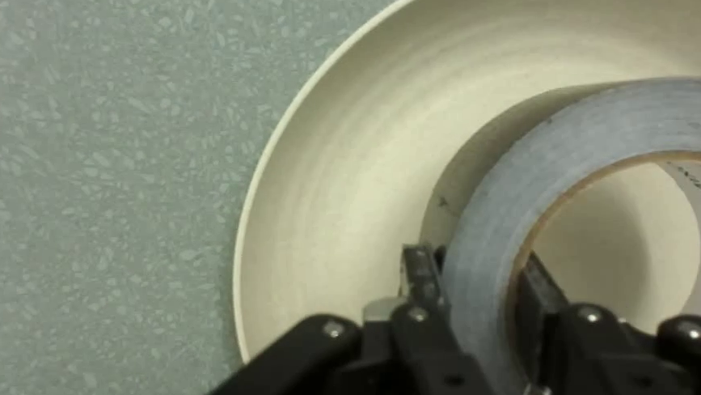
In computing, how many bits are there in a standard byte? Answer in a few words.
Eight bits

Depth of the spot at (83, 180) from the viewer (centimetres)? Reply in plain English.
Approximately 24.6 centimetres.

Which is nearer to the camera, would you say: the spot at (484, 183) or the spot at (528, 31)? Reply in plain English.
I'd say the spot at (484, 183).

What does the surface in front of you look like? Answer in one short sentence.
It is a smooth, flat surface with a pattern of pale speckles.

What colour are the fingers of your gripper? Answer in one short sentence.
My gripper's fingers are black.

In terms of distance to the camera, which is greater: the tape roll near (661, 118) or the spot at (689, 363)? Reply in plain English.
The tape roll near (661, 118) is the more distant one.

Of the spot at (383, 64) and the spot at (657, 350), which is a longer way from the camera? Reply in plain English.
That would be the spot at (383, 64).

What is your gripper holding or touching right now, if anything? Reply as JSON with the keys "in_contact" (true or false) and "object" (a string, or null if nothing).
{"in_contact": true, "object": "roll of tape"}

